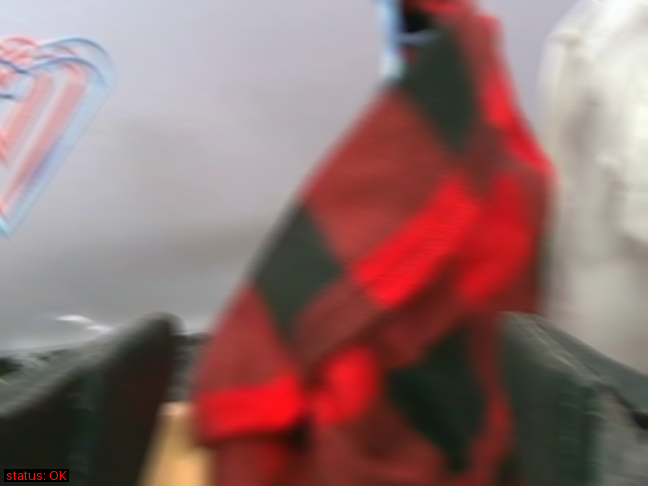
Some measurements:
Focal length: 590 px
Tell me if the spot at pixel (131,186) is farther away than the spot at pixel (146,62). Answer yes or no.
yes
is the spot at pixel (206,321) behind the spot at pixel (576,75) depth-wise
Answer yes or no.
yes
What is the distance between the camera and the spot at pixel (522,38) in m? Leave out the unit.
0.485
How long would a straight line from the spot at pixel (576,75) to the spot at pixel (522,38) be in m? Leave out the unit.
0.181
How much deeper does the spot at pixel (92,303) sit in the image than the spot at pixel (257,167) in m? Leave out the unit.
0.186
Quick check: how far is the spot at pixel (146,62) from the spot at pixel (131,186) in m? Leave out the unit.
0.152
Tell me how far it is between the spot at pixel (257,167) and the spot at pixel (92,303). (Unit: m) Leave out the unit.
0.337
